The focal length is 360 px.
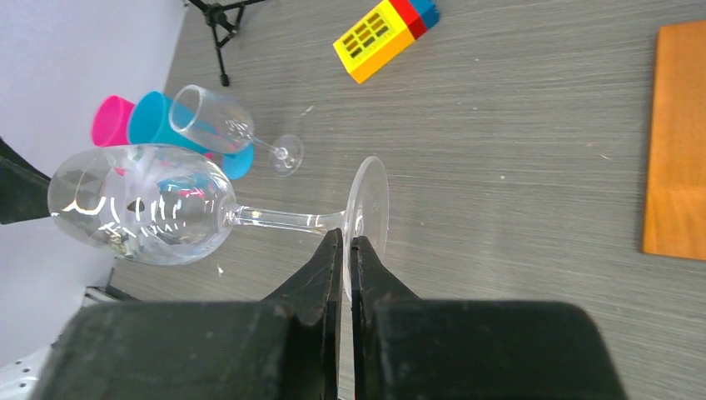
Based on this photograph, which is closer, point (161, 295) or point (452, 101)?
point (452, 101)

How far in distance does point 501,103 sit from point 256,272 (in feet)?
1.333

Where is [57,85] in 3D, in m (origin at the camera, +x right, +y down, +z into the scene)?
(-0.579, -0.225, 0.694)

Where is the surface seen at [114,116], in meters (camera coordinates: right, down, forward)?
(-0.377, -0.133, 0.558)

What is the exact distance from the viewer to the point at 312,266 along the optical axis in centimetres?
10.5

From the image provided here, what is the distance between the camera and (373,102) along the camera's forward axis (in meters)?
0.500

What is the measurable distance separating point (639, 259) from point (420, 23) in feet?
1.185

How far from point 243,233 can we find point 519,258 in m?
0.402

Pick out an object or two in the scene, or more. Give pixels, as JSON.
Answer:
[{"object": "wine glass", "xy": [142, 204]}]

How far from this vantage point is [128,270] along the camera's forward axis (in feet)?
2.356

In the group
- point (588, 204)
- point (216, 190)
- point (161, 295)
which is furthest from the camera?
point (161, 295)

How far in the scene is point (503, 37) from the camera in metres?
0.426

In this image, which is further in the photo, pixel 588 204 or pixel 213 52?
pixel 213 52

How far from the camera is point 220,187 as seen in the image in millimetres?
194

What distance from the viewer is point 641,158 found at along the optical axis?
1.093 feet

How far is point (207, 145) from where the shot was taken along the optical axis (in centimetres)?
43.9

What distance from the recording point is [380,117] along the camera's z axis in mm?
489

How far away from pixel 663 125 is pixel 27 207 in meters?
0.532
